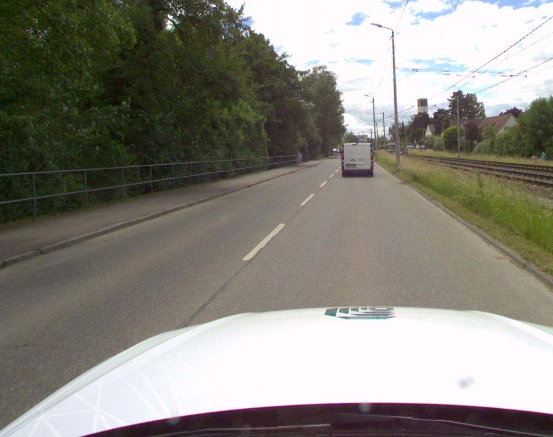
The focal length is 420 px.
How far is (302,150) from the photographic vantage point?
62.6m

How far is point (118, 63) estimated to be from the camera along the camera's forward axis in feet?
55.5

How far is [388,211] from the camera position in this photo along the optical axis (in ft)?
33.4

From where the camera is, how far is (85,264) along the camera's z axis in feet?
23.2

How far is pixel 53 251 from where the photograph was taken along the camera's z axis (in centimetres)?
839

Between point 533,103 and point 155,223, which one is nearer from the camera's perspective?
point 155,223

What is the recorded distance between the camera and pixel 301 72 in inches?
1852

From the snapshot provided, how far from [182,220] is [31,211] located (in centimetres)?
378

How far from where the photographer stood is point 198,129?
852 inches

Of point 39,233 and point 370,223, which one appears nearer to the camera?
point 370,223

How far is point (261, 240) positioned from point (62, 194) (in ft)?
25.9

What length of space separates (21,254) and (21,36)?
12.8ft

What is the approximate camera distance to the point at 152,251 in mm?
7513

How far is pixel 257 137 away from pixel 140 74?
17.2m

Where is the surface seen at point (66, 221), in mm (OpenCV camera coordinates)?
(-4937, -28, 11488)

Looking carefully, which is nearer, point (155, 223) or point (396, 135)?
point (155, 223)

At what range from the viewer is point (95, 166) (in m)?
15.1

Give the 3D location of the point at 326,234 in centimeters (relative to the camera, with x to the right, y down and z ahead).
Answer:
(95, 28, 785)

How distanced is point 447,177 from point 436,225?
503 centimetres

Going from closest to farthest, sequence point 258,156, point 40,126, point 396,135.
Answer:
point 40,126 < point 396,135 < point 258,156

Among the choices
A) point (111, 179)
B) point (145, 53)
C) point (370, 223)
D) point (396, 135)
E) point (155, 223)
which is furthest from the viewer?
point (396, 135)

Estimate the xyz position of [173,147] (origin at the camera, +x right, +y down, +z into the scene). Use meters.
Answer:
(-4.36, -3.11, 19.33)

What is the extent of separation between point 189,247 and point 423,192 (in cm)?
917
